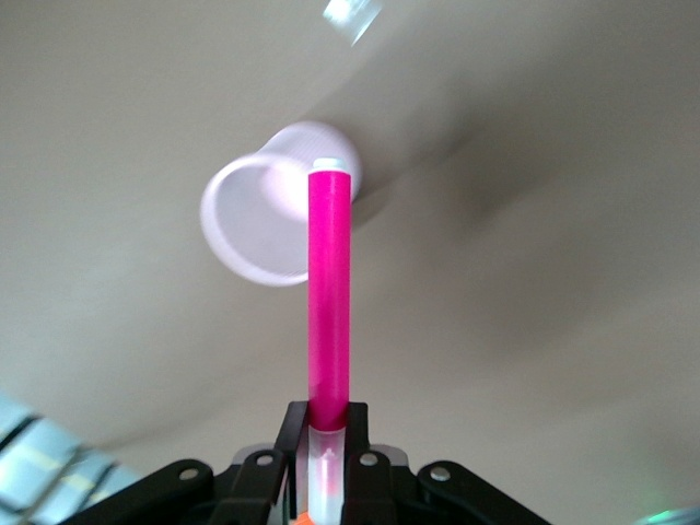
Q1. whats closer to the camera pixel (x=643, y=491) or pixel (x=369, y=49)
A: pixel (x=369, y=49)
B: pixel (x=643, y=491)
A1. A

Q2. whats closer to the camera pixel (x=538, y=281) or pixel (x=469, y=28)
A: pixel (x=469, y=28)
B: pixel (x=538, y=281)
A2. A

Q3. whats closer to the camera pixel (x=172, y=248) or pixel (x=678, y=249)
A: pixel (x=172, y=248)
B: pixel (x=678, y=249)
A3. B

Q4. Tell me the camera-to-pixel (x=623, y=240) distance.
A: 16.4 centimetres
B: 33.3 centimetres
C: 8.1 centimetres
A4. B

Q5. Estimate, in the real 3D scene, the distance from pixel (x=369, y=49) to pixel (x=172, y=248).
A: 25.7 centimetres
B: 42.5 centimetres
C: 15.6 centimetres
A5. A

